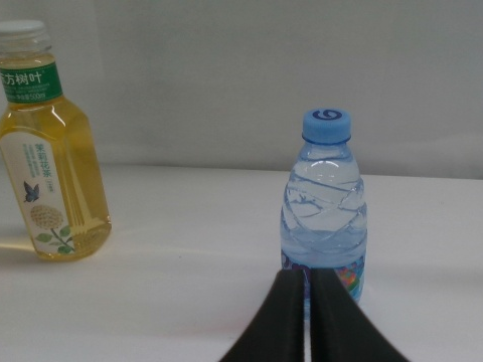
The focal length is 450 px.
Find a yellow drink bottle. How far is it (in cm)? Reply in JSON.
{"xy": [51, 151], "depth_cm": 36.7}
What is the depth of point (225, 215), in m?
0.497
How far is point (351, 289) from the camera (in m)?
0.335
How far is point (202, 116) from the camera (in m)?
0.574
